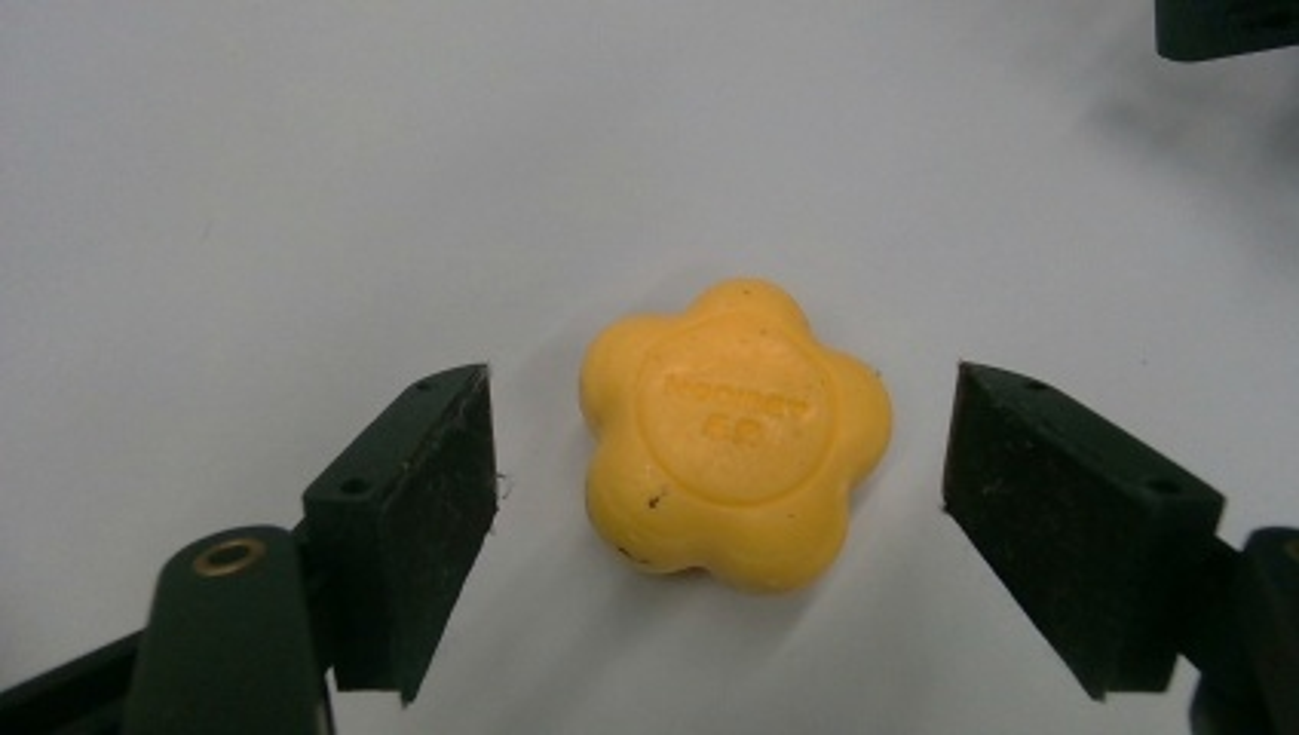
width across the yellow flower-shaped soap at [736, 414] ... 6.0 centimeters
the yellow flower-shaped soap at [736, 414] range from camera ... 12.7 centimeters
